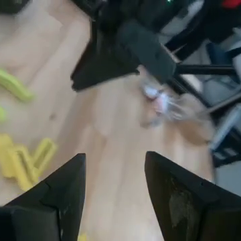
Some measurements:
[request] my fingertips and the sticks at column 21, row 167: how far apart? Give it in mm. Leave out the unit.
[reply] 170
